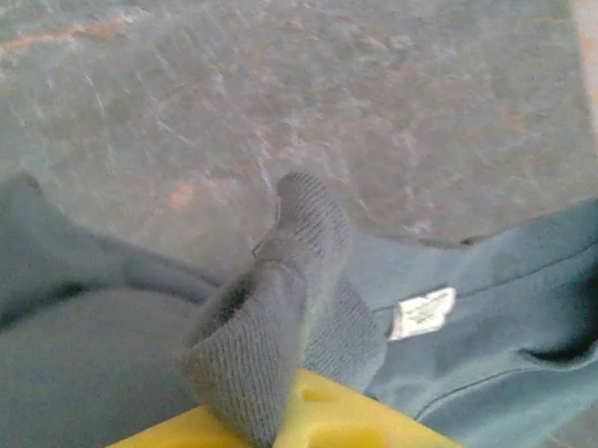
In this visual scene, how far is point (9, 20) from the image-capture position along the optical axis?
0.778ft

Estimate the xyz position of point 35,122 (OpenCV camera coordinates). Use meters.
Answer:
(-0.129, -0.050, 0.239)

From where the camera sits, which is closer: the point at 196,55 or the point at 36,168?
the point at 36,168

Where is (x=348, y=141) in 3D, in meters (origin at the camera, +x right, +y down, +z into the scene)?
(0.035, -0.060, 0.372)

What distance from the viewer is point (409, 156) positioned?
1.353ft

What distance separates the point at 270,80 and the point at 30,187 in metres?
0.166

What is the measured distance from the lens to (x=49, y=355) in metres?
0.197

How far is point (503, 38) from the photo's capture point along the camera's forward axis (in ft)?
1.747

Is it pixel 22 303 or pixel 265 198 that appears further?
pixel 265 198

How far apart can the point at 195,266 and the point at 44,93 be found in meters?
0.118

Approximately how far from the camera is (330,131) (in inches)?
14.25

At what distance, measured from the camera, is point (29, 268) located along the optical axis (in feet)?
0.717

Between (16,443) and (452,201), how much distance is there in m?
0.361

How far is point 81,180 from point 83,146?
0.018 metres

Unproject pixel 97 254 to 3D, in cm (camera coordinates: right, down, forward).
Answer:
(-9.6, 1.4, 23.7)

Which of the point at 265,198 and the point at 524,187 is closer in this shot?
the point at 265,198

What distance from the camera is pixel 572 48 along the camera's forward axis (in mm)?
633

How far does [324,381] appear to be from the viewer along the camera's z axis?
0.085m

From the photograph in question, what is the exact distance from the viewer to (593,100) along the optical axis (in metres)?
0.692

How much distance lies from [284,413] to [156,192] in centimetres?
21.9

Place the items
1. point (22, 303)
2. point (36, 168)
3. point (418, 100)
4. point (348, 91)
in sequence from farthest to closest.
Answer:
point (418, 100) → point (348, 91) → point (36, 168) → point (22, 303)

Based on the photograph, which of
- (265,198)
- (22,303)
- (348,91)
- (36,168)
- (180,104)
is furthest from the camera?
(348,91)

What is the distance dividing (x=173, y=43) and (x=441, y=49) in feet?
0.877
